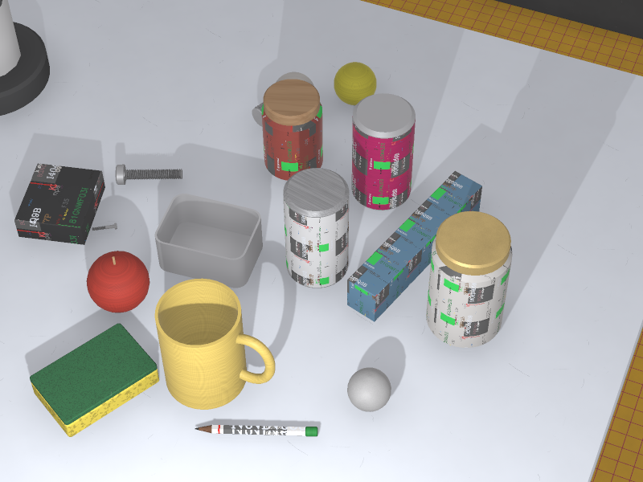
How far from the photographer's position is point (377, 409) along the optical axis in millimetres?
1292

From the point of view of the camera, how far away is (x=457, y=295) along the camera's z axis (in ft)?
4.225

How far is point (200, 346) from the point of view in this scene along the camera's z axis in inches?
48.54

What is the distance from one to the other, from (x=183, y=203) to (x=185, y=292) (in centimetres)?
17.7

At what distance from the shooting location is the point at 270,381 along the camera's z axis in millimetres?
1333

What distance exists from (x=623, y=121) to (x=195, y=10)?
0.550 metres

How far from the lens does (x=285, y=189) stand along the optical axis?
1336mm

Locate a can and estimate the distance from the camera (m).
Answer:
(317, 227), 1.328 m

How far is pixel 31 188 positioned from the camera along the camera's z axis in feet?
4.800

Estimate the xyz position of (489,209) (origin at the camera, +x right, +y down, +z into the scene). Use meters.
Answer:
(0.186, -0.035, 1.477)

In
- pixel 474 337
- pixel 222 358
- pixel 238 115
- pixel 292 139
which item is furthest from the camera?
pixel 238 115

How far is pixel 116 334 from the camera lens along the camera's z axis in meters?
1.337

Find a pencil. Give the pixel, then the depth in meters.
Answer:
(260,430), 1.287 meters

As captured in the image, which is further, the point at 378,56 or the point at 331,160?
the point at 378,56

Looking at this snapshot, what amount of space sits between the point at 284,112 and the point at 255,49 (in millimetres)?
242

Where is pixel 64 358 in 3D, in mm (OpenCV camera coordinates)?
(-253, 116, 1318)

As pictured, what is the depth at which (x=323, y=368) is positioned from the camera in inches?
52.86

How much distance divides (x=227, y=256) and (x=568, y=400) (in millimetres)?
389

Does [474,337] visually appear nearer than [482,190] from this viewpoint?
Yes
